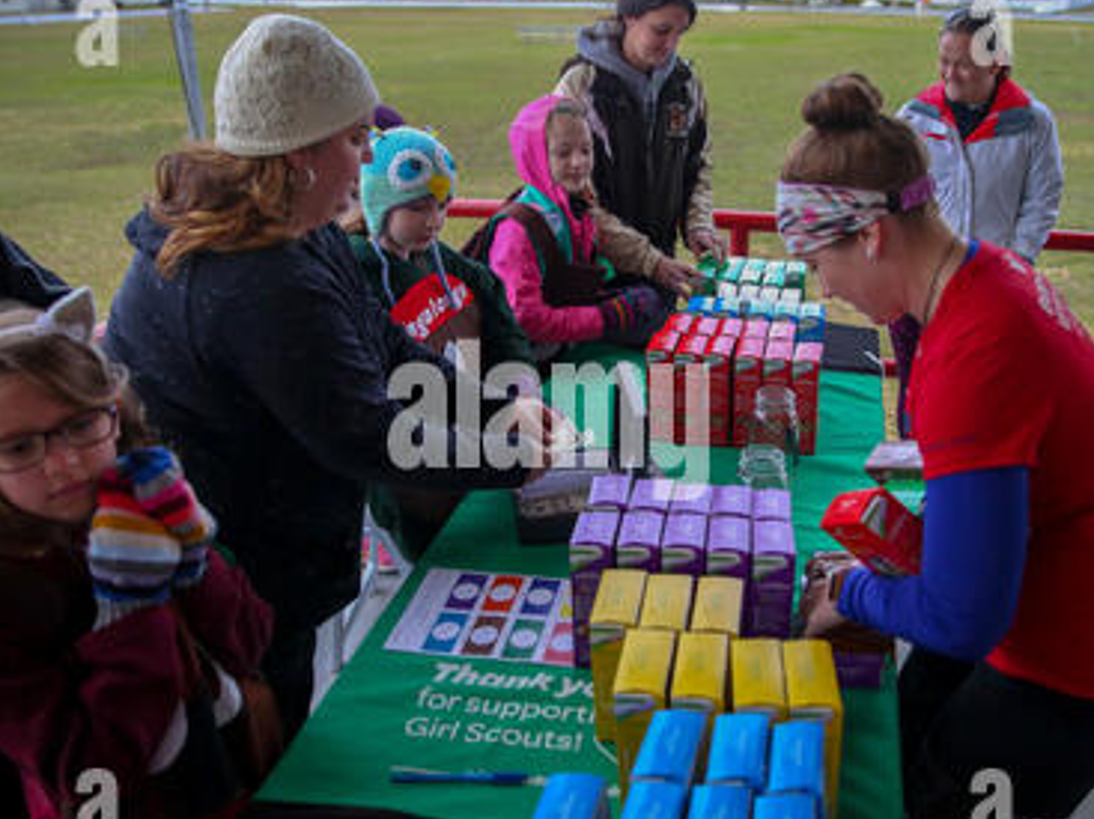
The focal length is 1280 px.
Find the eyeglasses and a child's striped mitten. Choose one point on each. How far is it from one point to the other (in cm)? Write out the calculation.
Eyeglasses: at (40, 442), depth: about 123.4 cm
Child's striped mitten: at (126, 552), depth: about 119.2 cm
Offset across the image: about 14.2 cm
Depth offset = 123.4 - 119.2 = 4.2 cm
Total distance = sqrt(offset across the image^2 + depth offset^2) = sqrt(14.2^2 + 4.2^2) = 14.8 cm
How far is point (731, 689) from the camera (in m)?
1.20
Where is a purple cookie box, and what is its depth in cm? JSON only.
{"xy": [588, 573], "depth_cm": 137.8}
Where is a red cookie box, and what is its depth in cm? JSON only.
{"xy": [663, 382], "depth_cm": 188.8}
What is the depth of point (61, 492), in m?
1.24
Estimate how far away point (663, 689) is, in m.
1.19
